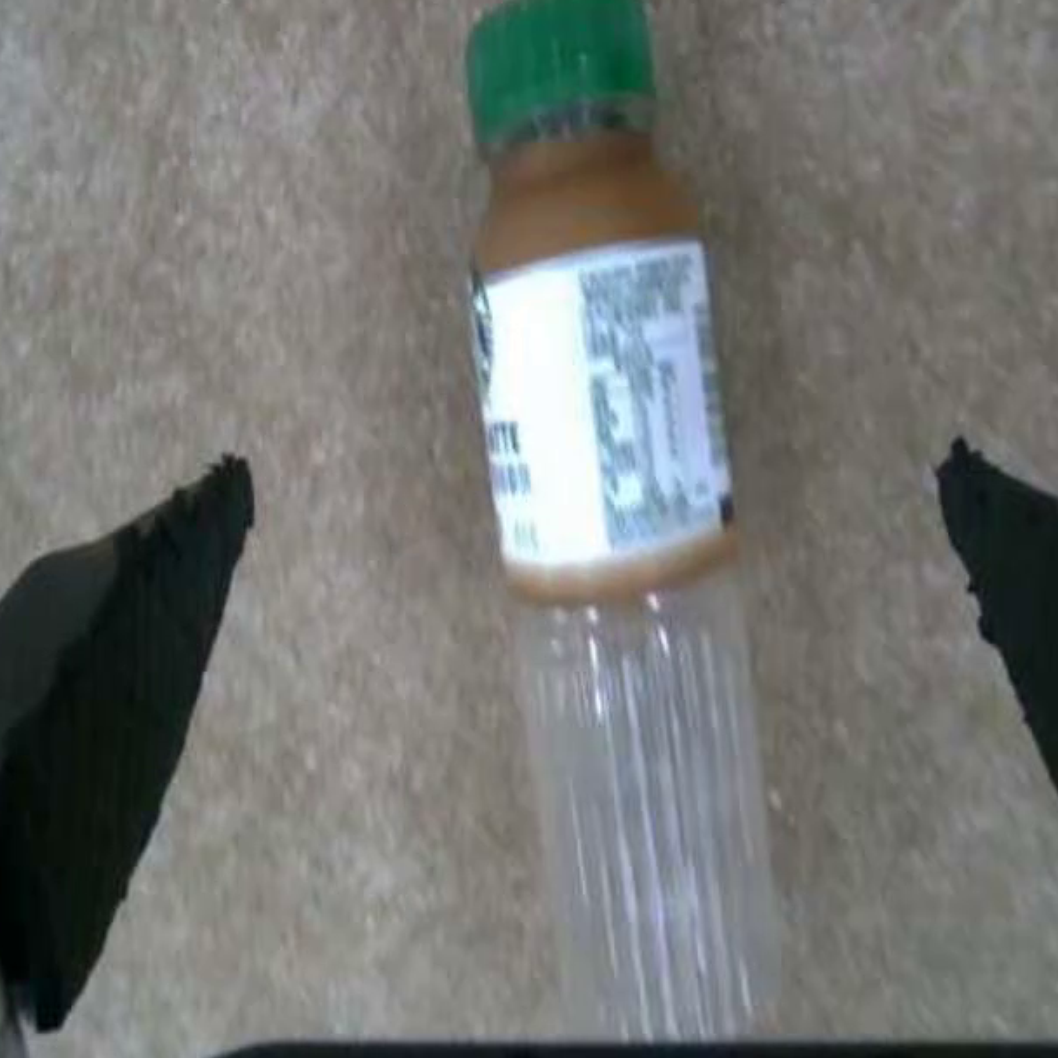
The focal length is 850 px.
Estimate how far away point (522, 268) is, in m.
0.18
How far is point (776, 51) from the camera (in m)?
0.20
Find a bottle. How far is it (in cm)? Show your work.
Location: (592, 293)
Opposite edges: (500, 527), (731, 500)
Apparent size = √((731 − 500)² + (527 − 500)²) = 233 px
True size ≈ 5.3 cm
Depth = focal length × true size ÷ apparent size = 850 × 5.3 ÷ 233 = 19.3 cm
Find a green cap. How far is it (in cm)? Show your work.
Location: (568, 44)
Opposite edges: (468, 83), (648, 27)
Apparent size = √((648 − 468)² + (83 − 27)²) = 189 px
True size ≈ 4.1 cm
Depth = focal length × true size ÷ apparent size = 850 × 4.1 ÷ 189 = 18.4 cm
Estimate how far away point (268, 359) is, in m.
0.24
